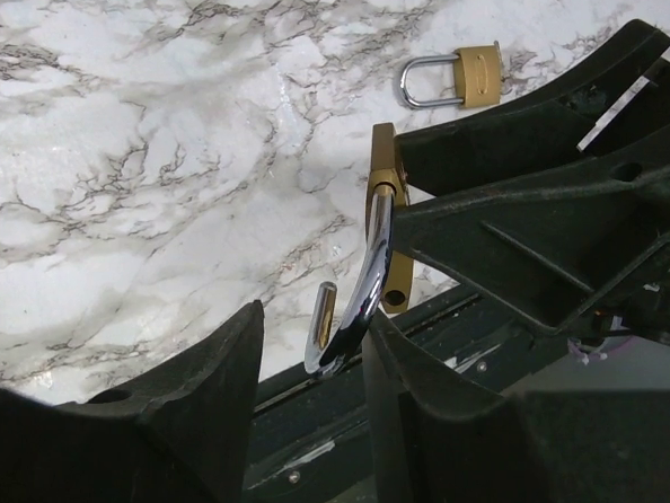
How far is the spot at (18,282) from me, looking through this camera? That's 31.4 cm.
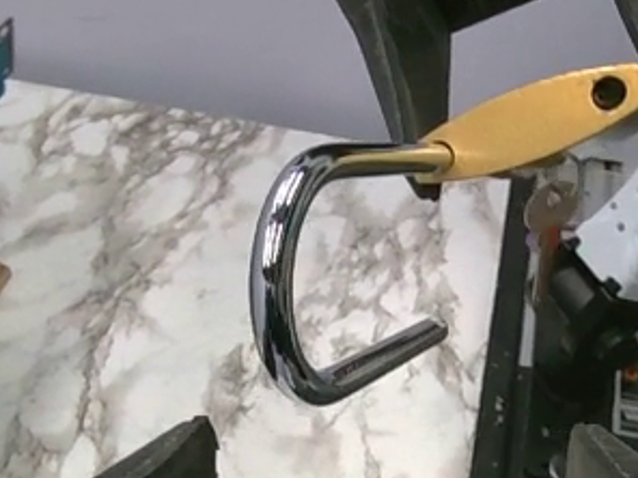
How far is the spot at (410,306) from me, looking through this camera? That's 76.2 cm.
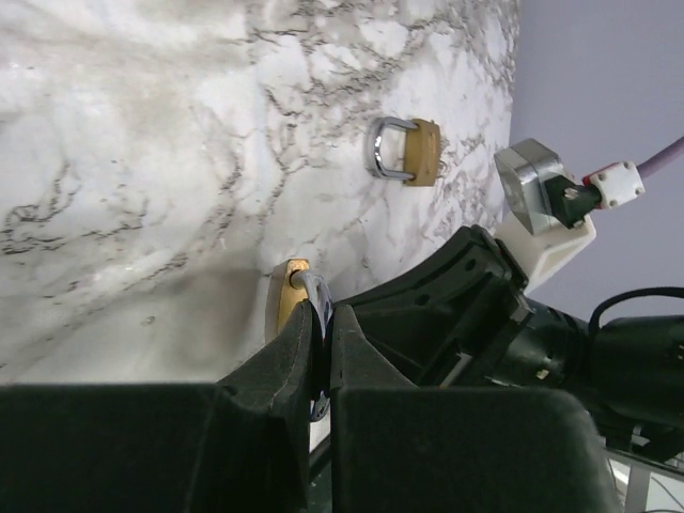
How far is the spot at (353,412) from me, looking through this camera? That's 3.4 cm.
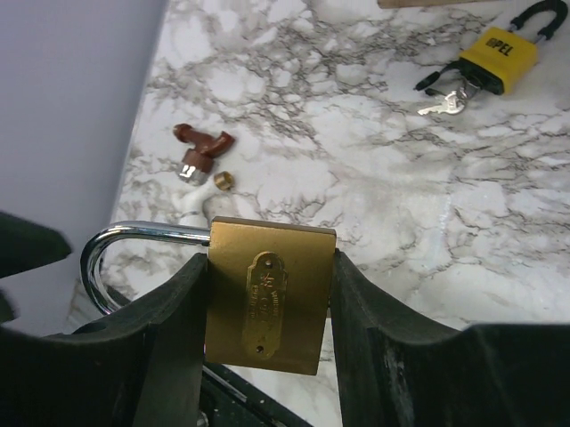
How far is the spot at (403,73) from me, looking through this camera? That's 34.4 cm.
